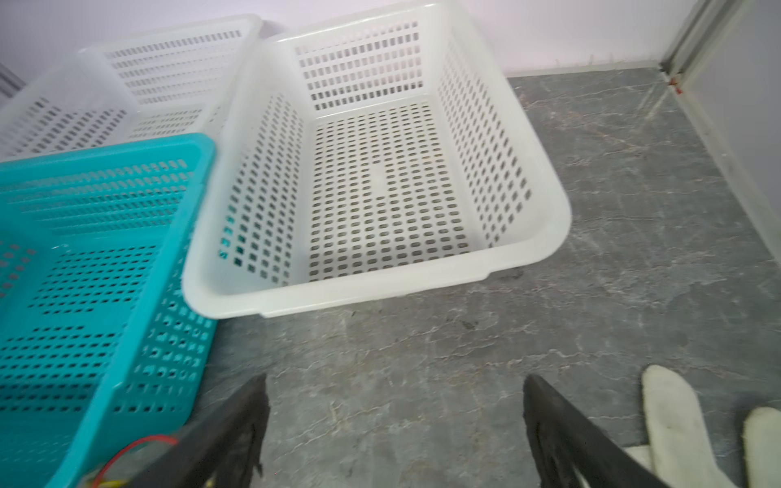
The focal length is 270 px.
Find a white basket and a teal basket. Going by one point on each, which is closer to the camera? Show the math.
White basket: at (383, 165), depth ≈ 34.9 cm
Teal basket: at (104, 339), depth ≈ 29.0 cm
Compare the depths: 29.0 < 34.9
Closer: teal basket
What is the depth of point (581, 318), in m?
0.237
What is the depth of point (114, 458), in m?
0.162
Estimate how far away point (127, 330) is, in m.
0.170
